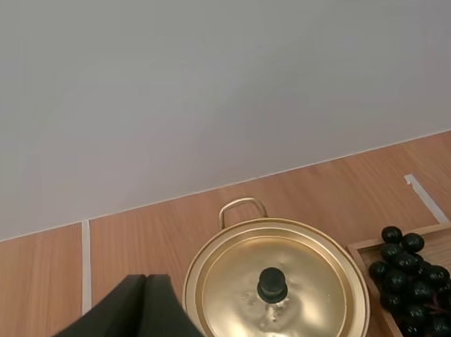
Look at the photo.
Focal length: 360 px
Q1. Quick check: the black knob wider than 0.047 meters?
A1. no

